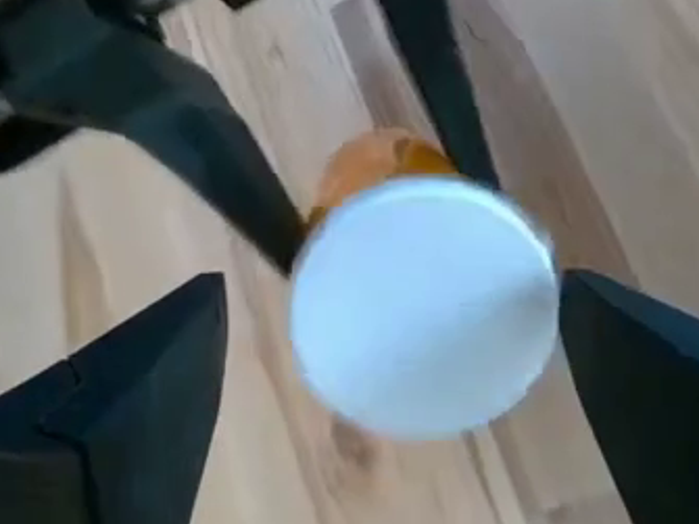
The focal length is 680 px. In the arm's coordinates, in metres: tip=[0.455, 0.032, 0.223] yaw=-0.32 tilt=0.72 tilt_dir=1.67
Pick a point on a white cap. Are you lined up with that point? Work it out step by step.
White cap: pixel (424, 276)
Going straight down, the gripper lands at: (404, 301)
Error right in the image ≈ 0.004 m
Error up in the image ≈ 0.003 m
Image right, in the arm's axes = (cos(yaw), sin(yaw)) = (cos(-0.32), sin(-0.32)) = (0.949, -0.315)
Image up, in the arm's axes = (-sin(yaw), cos(yaw)) = (0.315, 0.949)
Move = error right × image right + error up × image up = 0.004 × (0.949, -0.315) + 0.003 × (0.315, 0.949) = (0.005, 0.002) m
Target = tip + move = (0.455, 0.032) + (0.005, 0.002) = (0.460, 0.034) m
Length of the move = √(0.005² + 0.002²) = 0.005 m
Lined up (within 0.02 m)? 0.005 < 0.02, so yes
